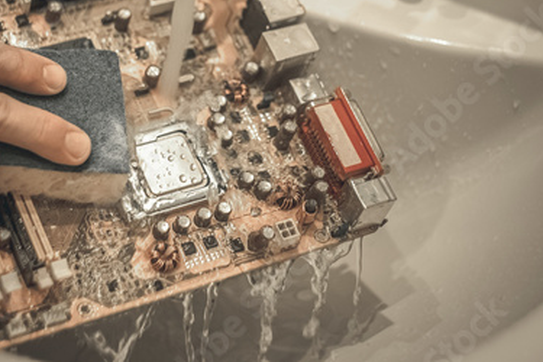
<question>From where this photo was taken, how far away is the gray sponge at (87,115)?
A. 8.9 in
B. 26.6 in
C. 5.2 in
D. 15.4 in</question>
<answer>B.</answer>
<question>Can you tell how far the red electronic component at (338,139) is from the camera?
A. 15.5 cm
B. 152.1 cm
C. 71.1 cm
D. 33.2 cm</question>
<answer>C.</answer>
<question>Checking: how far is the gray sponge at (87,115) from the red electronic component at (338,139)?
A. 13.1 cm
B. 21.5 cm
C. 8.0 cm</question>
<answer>A.</answer>
